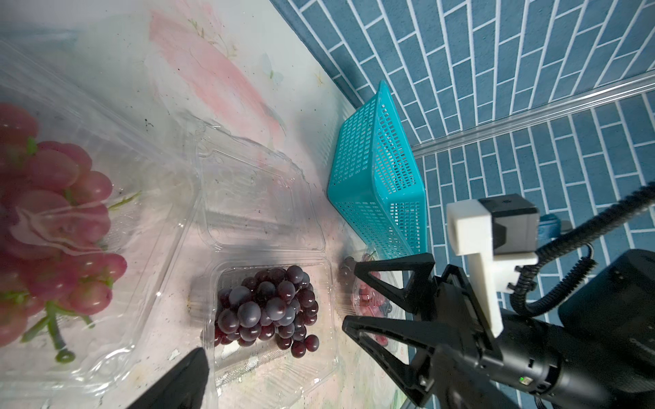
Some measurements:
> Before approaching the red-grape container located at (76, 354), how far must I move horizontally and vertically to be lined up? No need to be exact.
Left: 160 millimeters, then down: 53 millimeters
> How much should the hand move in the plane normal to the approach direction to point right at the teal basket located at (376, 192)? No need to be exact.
Right: 81 millimeters, then down: 32 millimeters
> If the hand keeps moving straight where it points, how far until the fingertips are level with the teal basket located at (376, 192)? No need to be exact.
~250 millimeters
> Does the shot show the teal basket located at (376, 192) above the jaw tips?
Yes
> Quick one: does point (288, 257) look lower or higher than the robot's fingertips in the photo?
Higher
